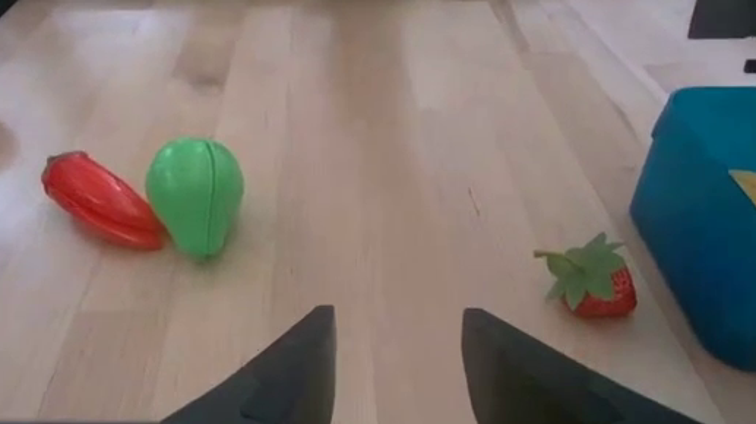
> How far would the fingers have to move in a straight line to touch the strawberry @ (590, 269) (mm)? Answer in JSON.
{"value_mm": 142}
> camera to the red pepper distance pls
Answer in mm. Answer in JSON.
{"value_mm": 254}
> how far should the hand go to the side and up or down to be in front of the red pepper
Answer in mm. Answer in JSON. Count right and up as positive.
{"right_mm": -156, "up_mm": 3}
